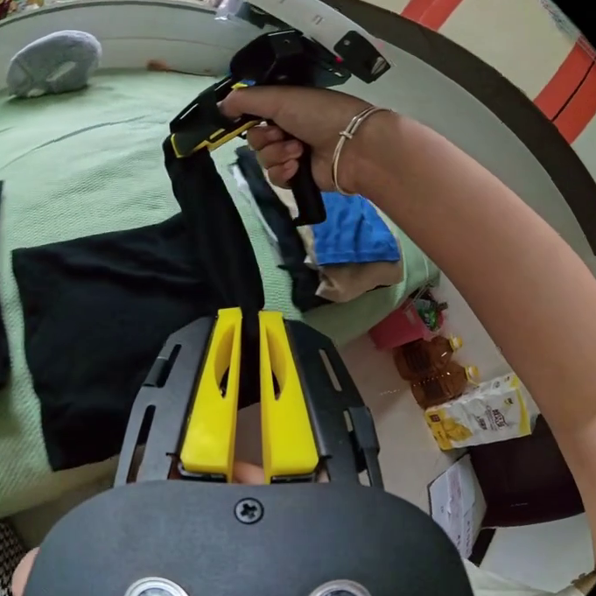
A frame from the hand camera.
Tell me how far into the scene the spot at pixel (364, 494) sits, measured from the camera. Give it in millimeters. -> 48
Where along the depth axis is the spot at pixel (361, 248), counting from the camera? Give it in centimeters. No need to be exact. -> 51
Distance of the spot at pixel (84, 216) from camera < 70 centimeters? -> Yep.
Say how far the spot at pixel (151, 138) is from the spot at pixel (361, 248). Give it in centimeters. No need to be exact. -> 66
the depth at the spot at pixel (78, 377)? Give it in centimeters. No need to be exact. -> 24
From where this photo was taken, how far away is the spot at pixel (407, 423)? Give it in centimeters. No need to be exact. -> 132
